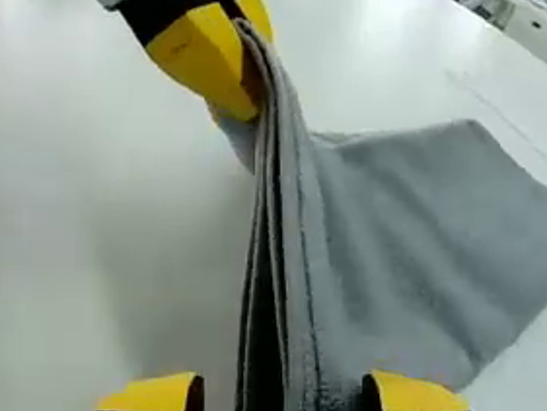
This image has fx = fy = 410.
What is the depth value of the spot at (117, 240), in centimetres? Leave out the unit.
19.4
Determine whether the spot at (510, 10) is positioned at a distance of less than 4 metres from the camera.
Yes.
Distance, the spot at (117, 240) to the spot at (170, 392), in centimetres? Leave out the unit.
11.8
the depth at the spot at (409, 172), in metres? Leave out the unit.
0.269
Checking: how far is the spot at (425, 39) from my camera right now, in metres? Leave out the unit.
0.581
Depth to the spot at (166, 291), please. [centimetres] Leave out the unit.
18.2
